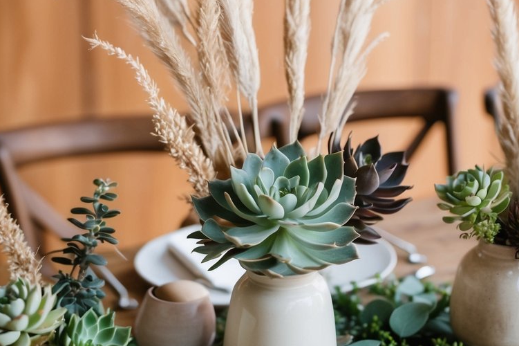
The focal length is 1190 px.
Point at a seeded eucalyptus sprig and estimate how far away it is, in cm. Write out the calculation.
Position in the image: (83, 255)
Edge pixels: (70, 314), (102, 179)
Span in the image = sqrt((102 - 70)^2 + (314 - 179)^2) = 139 px
True span: about 11.2 cm
Depth = focal length * true span / span in the image = 1190 * 11.2 / 139 = 95.9 cm
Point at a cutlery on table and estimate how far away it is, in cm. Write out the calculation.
Position in the image: (402, 246)
Edge pixels: (374, 225), (426, 262)
Span in the image = sqrt((426 - 374)^2 + (262 - 225)^2) = 64 px
True span: about 7.1 cm
Depth = focal length * true span / span in the image = 1190 * 7.1 / 64 = 132.0 cm
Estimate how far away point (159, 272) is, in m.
1.26
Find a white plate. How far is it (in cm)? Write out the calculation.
Position in the image: (335, 276)
Edge pixels: (133, 261), (393, 266)
Span in the image = sqrt((393 - 133)^2 + (266 - 261)^2) = 260 px
True span: about 27.7 cm
Depth = focal length * true span / span in the image = 1190 * 27.7 / 260 = 126.8 cm
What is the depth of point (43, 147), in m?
1.61
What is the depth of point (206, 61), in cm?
102.1
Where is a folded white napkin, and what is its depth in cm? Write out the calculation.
Position in the image: (197, 264)
Edge pixels: (168, 237), (233, 284)
Span in the image = sqrt((233 - 168)^2 + (284 - 237)^2) = 80 px
True span: about 8.4 cm
Depth = focal length * true span / span in the image = 1190 * 8.4 / 80 = 125.0 cm
